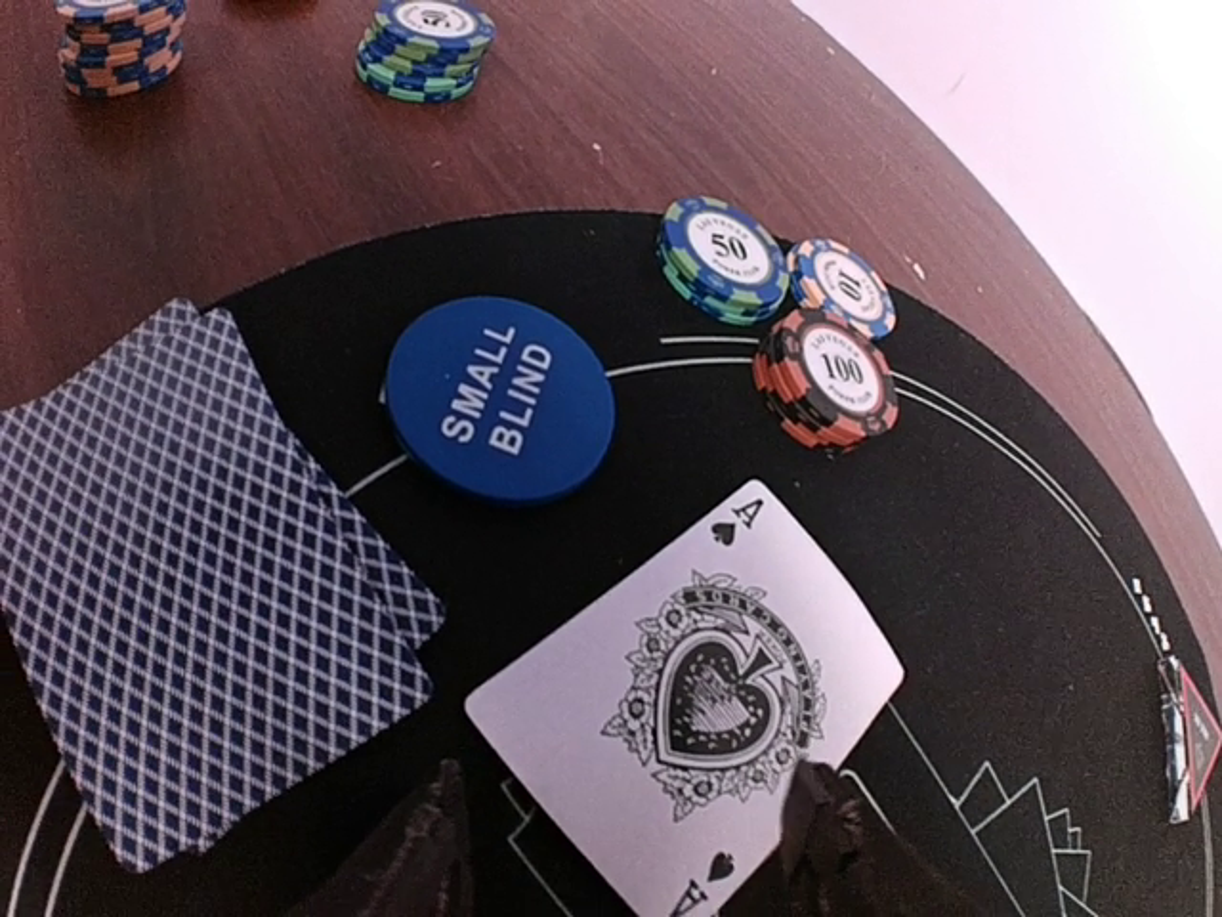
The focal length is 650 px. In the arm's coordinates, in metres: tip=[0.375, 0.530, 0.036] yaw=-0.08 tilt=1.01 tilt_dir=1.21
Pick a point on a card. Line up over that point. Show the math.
Card: at (655, 725)
Going straight down, the gripper lands at: (601, 801)
Gap right in the image ≈ 0.011 m
Gap up in the image ≈ 0.014 m
Image right, in the arm's axes = (cos(yaw), sin(yaw)) = (cos(-0.08), sin(-0.08)) = (0.997, -0.080)
Image up, in the arm's axes = (-sin(yaw), cos(yaw)) = (0.080, 0.997)
Move = gap right × image right + gap up × image up = 0.011 × (0.997, -0.080) + 0.014 × (0.080, 0.997) = (0.012, 0.013) m
New position = tip + move = (0.375, 0.530) + (0.012, 0.013) = (0.387, 0.543) m
Length of the move = √(0.012² + 0.013²) = 0.018 m
Lined up already (within 0.02 m)? 0.018 < 0.02, so yes
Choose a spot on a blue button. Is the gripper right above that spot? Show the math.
Blue button: at (499, 396)
Going straight down, the gripper lands at: (601, 801)
Gap right in the image ≈ -0.024 m
Gap up in the image ≈ 0.075 m
Image right, in the arm's axes = (cos(yaw), sin(yaw)) = (cos(-0.08), sin(-0.08)) = (0.997, -0.080)
Image up, in the arm's axes = (-sin(yaw), cos(yaw)) = (0.080, 0.997)
Move = gap right × image right + gap up × image up = -0.024 × (0.997, -0.080) + 0.075 × (0.080, 0.997) = (-0.018, 0.077) m
New position = tip + move = (0.375, 0.530) + (-0.018, 0.077) = (0.357, 0.607) m
Length of the move = √((-0.018)² + 0.077²) = 0.079 m
Lined up (within 0.02 m)? 0.079 ≥ 0.02, so no
